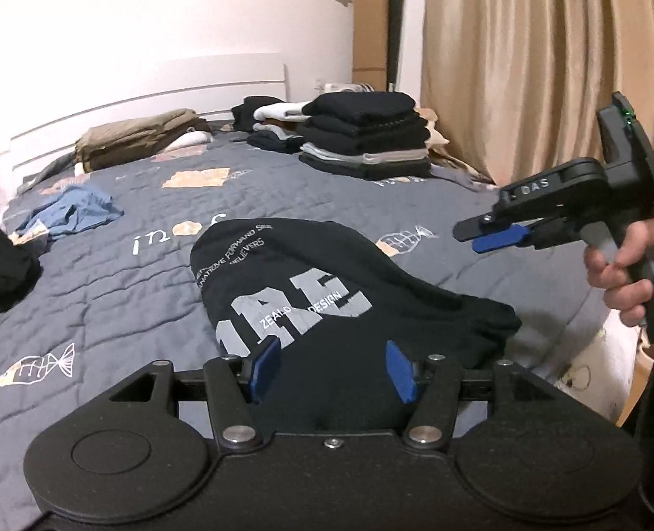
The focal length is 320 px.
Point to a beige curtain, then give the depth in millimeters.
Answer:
(537,71), 984 millimeters

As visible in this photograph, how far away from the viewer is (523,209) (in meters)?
0.192

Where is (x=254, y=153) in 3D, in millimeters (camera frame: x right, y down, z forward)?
(-280, -428, 1147)

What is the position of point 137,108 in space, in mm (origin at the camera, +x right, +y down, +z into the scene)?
(-1029, -847, 1342)

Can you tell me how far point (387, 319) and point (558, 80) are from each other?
1435 millimetres

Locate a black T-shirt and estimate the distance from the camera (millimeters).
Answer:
[325, 292], 298 millimeters

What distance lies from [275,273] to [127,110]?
1660 mm

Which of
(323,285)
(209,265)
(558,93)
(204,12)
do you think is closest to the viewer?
(323,285)

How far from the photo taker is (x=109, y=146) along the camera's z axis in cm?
111.0

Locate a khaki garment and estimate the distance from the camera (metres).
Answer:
(138, 139), 1.181 metres

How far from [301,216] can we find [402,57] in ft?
5.670

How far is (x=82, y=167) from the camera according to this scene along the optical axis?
1.079 meters

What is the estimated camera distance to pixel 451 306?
0.290m

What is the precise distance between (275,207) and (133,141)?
3.428 ft

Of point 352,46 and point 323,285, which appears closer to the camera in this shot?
point 323,285

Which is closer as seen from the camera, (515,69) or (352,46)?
(515,69)

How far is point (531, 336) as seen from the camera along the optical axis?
308 mm

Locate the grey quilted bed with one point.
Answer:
(112, 292)

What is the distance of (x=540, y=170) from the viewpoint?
3.787 feet

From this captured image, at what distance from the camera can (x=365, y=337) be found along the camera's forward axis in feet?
0.860

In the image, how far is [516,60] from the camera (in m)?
1.055
